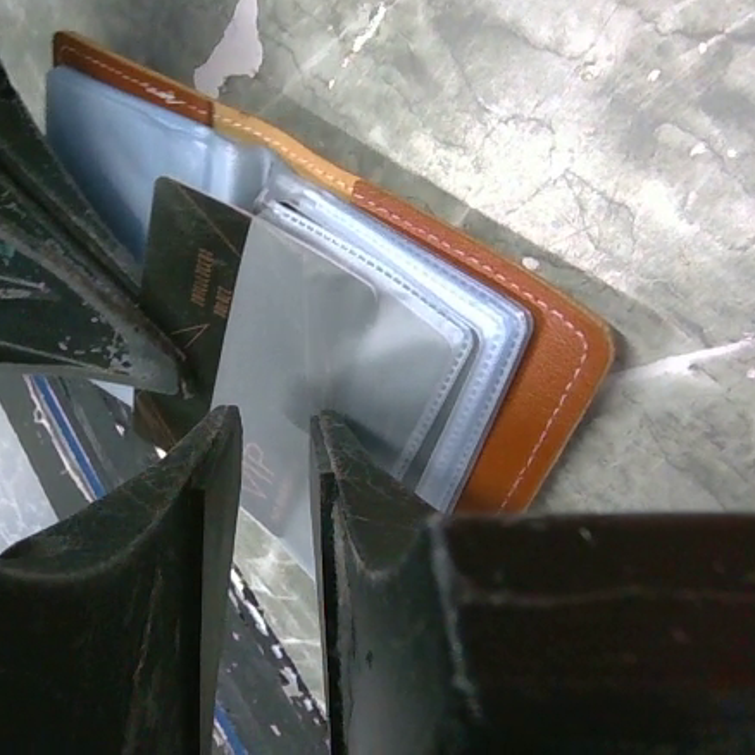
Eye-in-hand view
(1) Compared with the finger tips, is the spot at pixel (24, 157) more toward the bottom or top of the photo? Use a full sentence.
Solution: The spot at pixel (24, 157) is nearer the top of the photo than the finger tips.
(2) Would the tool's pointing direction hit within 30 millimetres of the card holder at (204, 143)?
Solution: Nope
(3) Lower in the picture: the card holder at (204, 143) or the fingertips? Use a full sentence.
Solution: The fingertips are lower in the picture.
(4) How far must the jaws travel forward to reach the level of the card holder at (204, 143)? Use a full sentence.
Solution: The along-axis distance from the fingertips to the card holder at (204, 143) works out to 49 millimetres.
